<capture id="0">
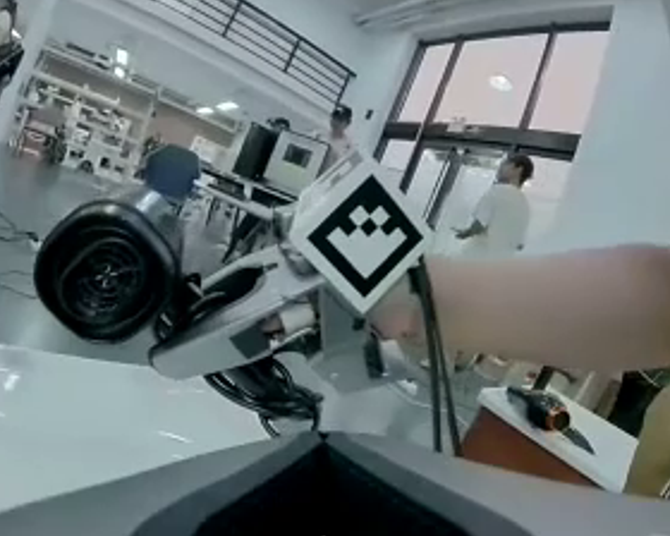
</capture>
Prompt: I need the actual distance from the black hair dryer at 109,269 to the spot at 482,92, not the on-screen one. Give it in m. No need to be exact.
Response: 5.5 m

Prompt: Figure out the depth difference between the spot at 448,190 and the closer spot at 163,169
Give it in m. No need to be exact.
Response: 2.3 m

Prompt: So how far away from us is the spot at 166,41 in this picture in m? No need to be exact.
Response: 4.2 m

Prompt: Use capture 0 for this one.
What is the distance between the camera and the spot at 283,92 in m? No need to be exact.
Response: 5.3 m

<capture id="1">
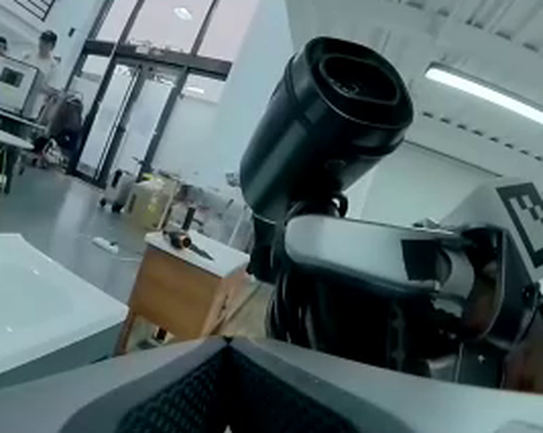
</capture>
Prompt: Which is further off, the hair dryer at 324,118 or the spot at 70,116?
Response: the spot at 70,116

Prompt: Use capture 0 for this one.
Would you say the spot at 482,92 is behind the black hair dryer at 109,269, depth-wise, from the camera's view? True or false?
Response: true

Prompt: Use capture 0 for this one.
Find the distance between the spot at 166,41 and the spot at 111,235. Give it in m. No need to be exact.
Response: 5.5 m

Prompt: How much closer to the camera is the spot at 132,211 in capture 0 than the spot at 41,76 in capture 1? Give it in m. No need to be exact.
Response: 1.9 m

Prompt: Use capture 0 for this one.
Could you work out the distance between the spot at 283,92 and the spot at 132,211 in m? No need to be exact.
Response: 5.9 m

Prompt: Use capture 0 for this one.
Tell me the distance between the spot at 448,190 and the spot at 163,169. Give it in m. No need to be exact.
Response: 3.6 m

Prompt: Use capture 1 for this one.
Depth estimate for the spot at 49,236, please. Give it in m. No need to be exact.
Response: 2.0 m

